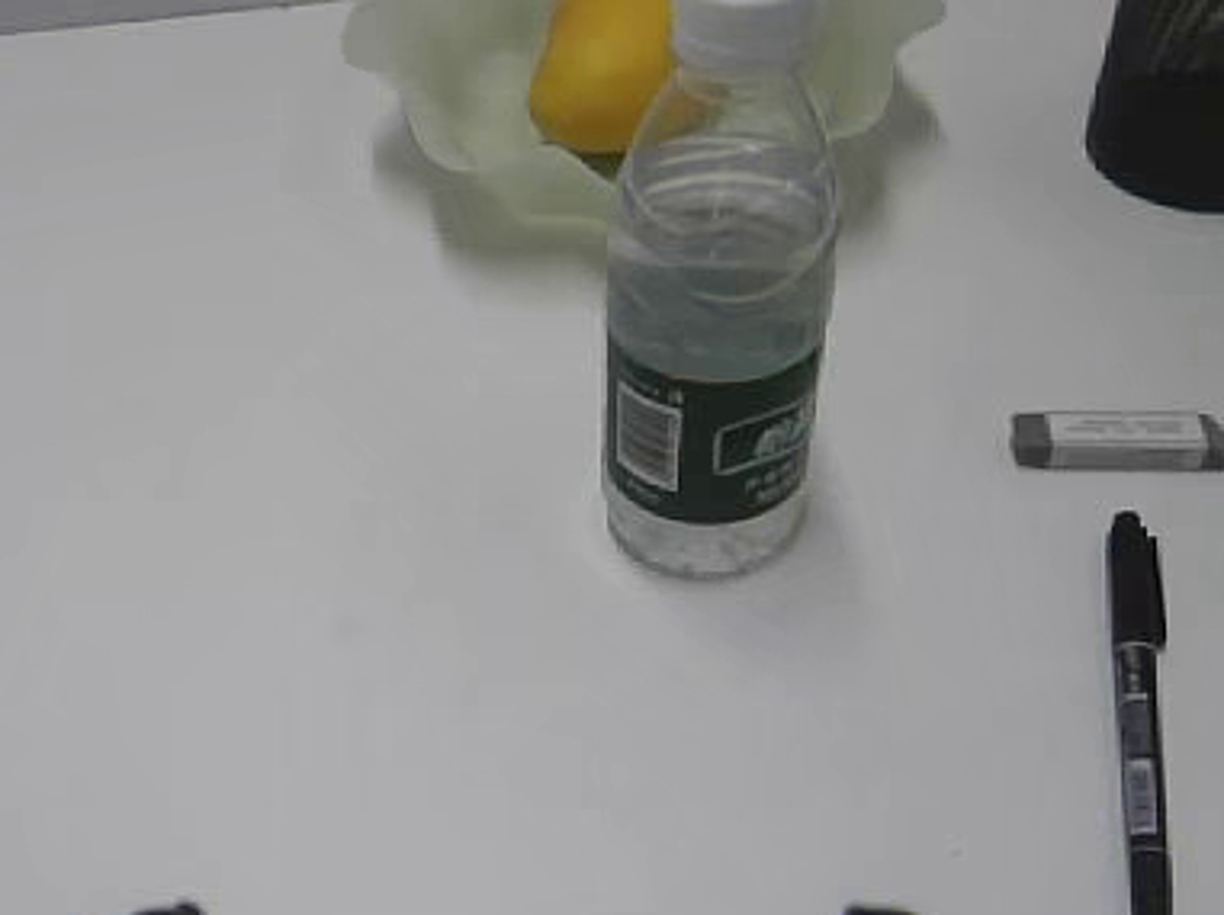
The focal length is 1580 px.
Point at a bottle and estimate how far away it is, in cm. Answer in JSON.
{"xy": [724, 235], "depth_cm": 36.9}
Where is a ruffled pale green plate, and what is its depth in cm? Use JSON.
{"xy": [454, 11], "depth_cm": 61.3}
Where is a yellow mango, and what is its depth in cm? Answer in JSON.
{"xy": [602, 69], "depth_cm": 55.4}
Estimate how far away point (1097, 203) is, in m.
0.556
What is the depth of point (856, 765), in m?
0.410
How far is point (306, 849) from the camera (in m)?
0.404
